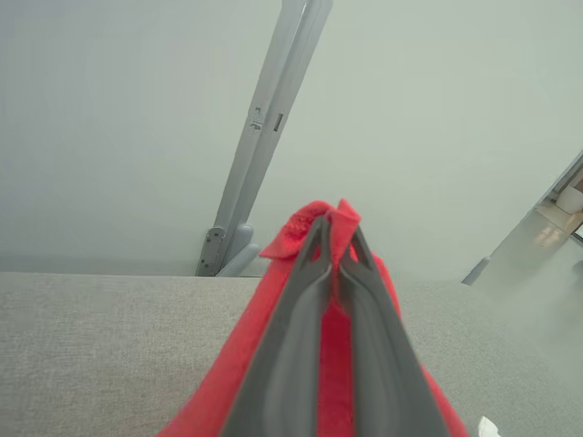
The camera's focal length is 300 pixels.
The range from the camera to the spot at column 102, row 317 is 25 cm.
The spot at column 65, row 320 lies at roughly 24 cm from the camera.
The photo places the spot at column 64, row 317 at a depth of 24 cm.
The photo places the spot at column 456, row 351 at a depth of 37 cm.
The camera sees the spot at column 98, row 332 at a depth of 24 cm.
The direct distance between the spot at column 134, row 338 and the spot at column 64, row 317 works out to 5 cm.
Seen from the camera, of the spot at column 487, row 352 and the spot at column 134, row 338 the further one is the spot at column 487, row 352.
